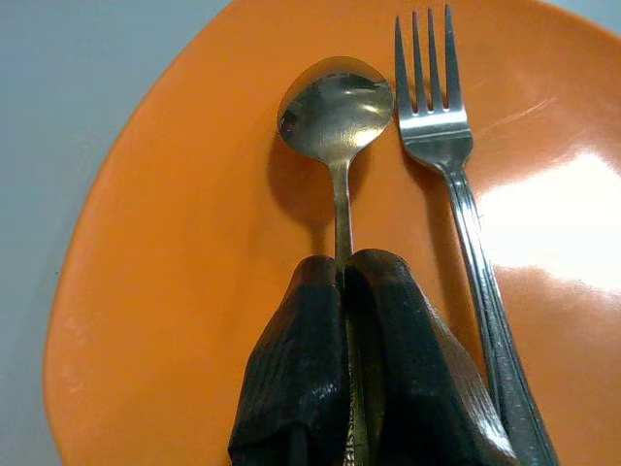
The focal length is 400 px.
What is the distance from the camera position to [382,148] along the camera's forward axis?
13.8cm

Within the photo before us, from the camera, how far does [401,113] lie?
0.138 meters

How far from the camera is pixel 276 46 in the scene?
0.159 m

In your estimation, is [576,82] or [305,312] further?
[576,82]

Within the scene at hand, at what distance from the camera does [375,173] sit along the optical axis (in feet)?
0.444

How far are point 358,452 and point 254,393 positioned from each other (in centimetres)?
2.7

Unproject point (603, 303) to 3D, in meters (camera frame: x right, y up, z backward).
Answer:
(0.080, -0.019, -0.111)

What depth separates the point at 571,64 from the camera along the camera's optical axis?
13.6 cm

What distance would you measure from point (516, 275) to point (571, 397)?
0.034 meters

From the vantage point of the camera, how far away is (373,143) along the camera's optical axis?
0.140 metres

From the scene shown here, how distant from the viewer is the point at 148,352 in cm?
11.9

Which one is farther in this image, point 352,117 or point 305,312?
point 352,117

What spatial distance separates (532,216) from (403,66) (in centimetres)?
6.9

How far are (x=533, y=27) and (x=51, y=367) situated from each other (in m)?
0.198

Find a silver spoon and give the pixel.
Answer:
(335, 107)

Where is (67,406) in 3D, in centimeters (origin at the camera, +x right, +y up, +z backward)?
(-7.3, -5.0, -11.6)

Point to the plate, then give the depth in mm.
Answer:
[176,252], 133 mm

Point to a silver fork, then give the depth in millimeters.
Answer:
[437,126], 134 millimeters

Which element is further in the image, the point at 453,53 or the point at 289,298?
the point at 453,53

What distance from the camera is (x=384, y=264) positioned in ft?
0.284
